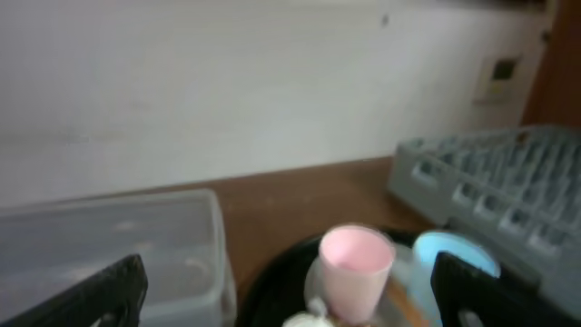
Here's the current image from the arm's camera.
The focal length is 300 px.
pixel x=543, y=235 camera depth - 15in
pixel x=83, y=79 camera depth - 20in
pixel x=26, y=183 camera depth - 21in
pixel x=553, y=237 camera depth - 14in
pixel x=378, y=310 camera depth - 14in
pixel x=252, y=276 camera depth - 16in
